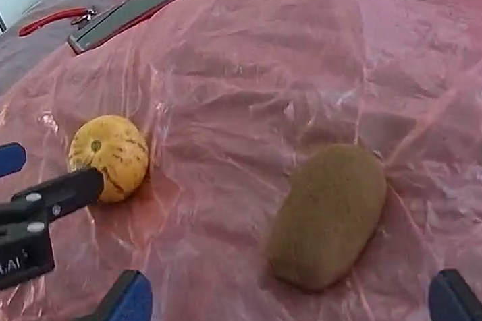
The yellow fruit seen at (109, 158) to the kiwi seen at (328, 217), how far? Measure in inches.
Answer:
5.3 in.
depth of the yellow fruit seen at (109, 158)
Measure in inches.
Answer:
8.9 in.
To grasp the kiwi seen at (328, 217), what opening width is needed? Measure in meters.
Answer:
0.044 m.
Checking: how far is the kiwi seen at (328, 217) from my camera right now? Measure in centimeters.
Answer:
17.5 cm.
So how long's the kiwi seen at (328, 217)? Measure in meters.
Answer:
0.071 m.
